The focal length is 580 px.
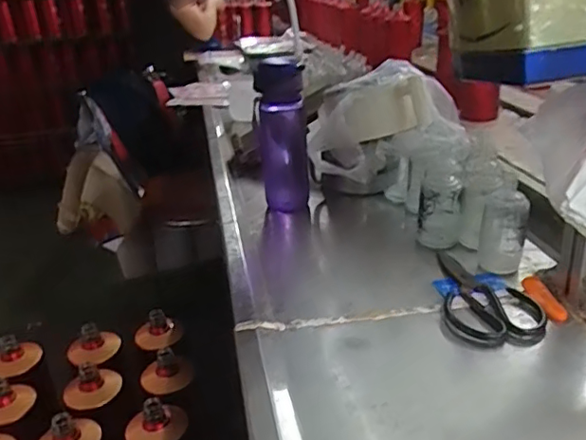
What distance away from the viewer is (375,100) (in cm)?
86.2

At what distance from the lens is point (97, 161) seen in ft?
4.815

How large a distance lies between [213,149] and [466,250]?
0.632m

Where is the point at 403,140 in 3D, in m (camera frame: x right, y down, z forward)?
(0.175, -0.126, 0.915)

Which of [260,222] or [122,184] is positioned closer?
[260,222]

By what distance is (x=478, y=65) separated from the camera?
0.553 meters

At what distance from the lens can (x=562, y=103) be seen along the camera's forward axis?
52.6 cm

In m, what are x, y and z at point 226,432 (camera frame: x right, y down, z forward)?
(-0.081, 0.258, 0.697)

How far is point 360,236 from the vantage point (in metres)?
0.904

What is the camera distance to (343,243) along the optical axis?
0.906m

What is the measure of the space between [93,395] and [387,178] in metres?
0.557

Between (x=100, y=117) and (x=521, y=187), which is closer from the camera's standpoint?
(x=521, y=187)

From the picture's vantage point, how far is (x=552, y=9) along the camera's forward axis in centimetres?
46.7

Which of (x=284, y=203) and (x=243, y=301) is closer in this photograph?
(x=243, y=301)

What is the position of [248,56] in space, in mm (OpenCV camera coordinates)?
(-181, -672, 2367)

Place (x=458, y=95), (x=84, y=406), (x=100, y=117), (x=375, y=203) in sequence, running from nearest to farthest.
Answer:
(x=84, y=406) < (x=375, y=203) < (x=458, y=95) < (x=100, y=117)

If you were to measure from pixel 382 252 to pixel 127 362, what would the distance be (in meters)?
0.422

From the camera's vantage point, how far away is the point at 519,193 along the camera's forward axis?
702 millimetres

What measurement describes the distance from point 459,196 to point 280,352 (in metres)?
0.357

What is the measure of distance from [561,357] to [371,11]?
5.248 feet

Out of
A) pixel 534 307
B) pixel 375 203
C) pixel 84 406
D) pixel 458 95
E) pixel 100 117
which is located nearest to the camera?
pixel 534 307

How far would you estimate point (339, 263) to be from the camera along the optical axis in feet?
2.900

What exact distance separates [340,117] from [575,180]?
0.379 m
